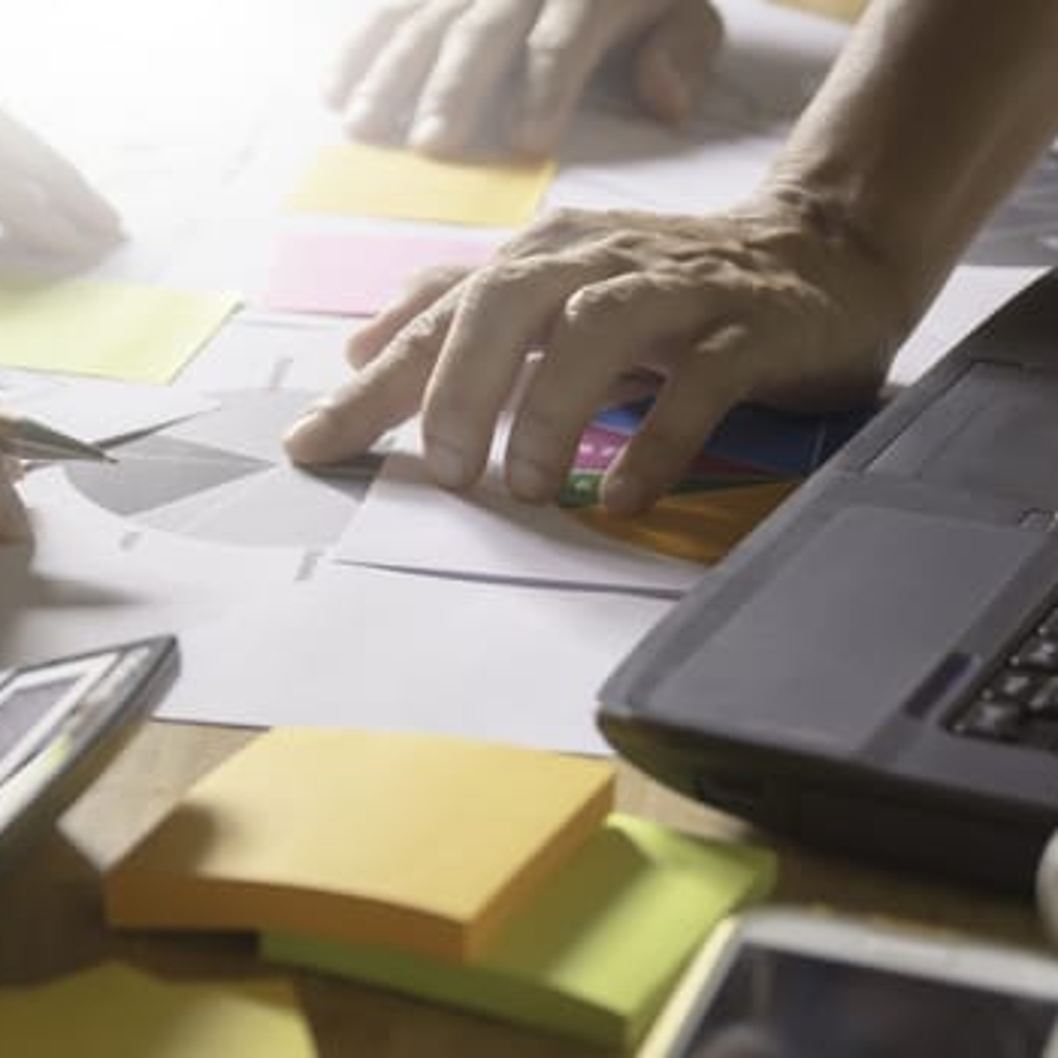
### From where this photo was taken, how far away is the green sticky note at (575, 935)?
77.3 cm.

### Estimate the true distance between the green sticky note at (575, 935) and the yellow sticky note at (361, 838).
4.8 cm.

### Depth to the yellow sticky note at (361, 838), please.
78.9 cm.

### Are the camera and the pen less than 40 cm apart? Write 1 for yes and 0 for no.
0

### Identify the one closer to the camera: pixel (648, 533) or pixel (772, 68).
Pixel (648, 533).

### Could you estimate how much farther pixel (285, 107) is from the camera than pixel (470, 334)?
28.5 cm.

